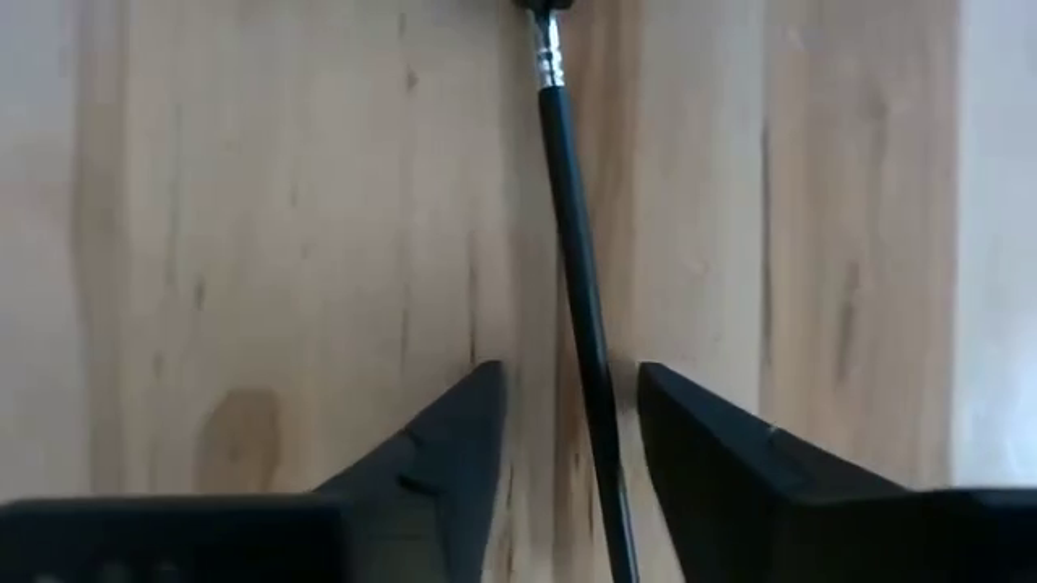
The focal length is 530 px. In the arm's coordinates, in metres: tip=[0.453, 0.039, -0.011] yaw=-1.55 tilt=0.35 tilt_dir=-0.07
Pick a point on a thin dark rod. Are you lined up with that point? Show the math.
Thin dark rod: at (556, 115)
Spot straight below the gripper: (579, 381)
Gap right in the picture ≈ -0.007 m
Gap up in the picture ≈ 0.050 m
Picture right, in the arm's axes = (cos(yaw), sin(yaw)) = (cos(-1.55), sin(-1.55)) = (0.021, -1.000)
Picture up, in the arm's axes = (-sin(yaw), cos(yaw)) = (1.000, 0.021)
Move = gap right × picture right + gap up × picture up = -0.007 × (0.021, -1.000) + 0.050 × (1.000, 0.021) = (0.050, 0.008) m
New position = tip + move = (0.453, 0.039) + (0.050, 0.008) = (0.503, 0.047) m
Distance to move = √(0.050² + 0.008²) = 0.051 m
Lined up (within 0.02 m)? 0.051 ≥ 0.02, so no
